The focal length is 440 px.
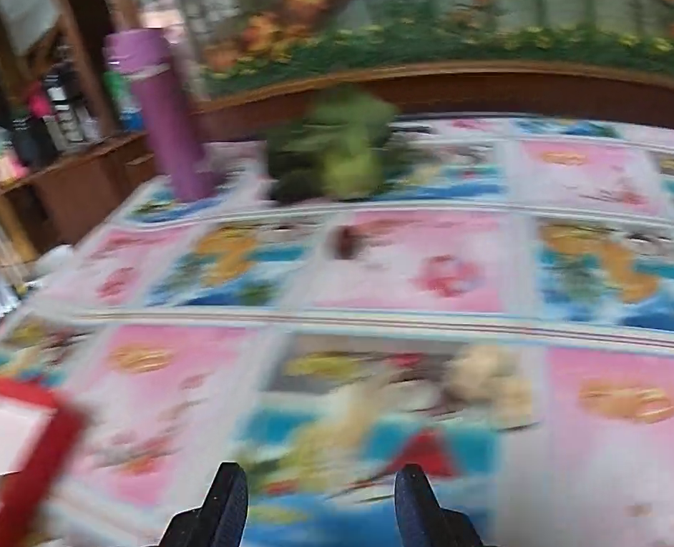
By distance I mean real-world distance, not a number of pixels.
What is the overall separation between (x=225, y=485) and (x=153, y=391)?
164mm

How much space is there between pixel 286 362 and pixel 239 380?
28 millimetres

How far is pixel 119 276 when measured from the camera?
0.38 meters

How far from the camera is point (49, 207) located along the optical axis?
1.47 metres

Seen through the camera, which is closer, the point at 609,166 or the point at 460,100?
the point at 609,166

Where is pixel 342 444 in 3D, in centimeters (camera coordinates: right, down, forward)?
(0.3, 7.5, 18.5)

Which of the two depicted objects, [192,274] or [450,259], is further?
[192,274]

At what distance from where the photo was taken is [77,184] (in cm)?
136.8

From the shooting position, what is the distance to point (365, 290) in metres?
0.28

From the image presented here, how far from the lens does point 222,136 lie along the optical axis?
4.378ft

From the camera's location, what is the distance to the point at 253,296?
0.30m

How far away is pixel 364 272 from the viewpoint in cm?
29.4

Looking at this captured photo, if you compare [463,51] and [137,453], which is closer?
[137,453]

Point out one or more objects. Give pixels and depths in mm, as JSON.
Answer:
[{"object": "tray", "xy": [69, 427], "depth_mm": 212}, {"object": "flowered tablecloth", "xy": [648, 463], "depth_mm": 140}]

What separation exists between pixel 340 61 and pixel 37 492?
126.1 centimetres

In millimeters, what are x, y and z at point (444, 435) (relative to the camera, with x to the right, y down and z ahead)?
(47, 69, 178)

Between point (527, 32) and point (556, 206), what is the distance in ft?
3.25

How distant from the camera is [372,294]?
0.891 feet
